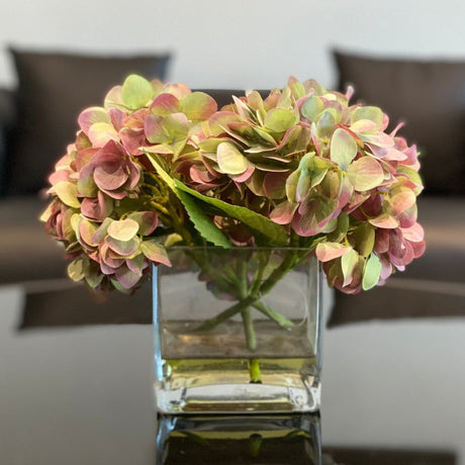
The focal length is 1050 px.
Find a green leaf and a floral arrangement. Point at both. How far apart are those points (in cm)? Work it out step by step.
Green leaf: at (242, 216), depth ≈ 80.2 cm
Floral arrangement: at (236, 181), depth ≈ 78.1 cm
Difference in the image plane ≈ 2.6 cm
Depth difference = 80.2 - 78.1 = 2.1 cm
Total distance = sqrt(difference in the image plane^2 + depth difference^2) = sqrt(2.6^2 + 2.1^2) = 3.3 cm
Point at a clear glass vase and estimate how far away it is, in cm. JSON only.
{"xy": [238, 332], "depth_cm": 86.2}
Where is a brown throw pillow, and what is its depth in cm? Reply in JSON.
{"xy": [61, 106], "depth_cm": 249.3}
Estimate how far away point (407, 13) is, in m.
3.066
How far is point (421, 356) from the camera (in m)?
1.035
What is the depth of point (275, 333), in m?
0.869
